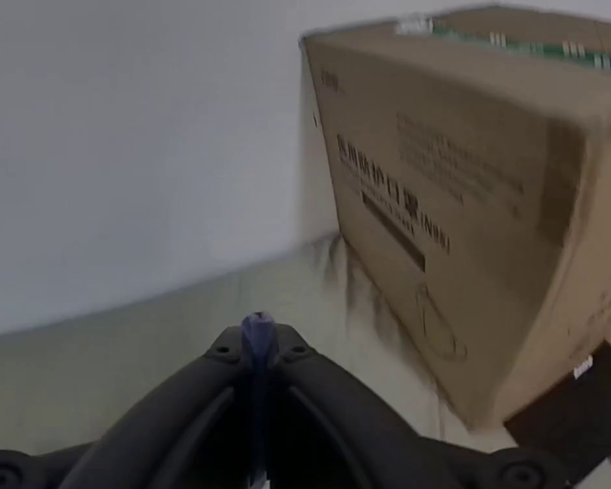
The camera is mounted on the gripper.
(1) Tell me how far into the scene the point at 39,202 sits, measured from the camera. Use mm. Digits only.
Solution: 657
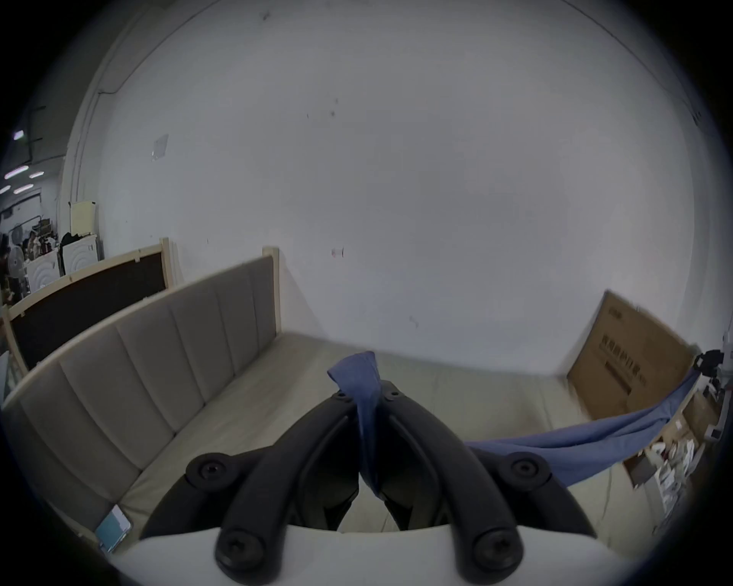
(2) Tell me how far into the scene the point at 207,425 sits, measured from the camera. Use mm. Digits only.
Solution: 425
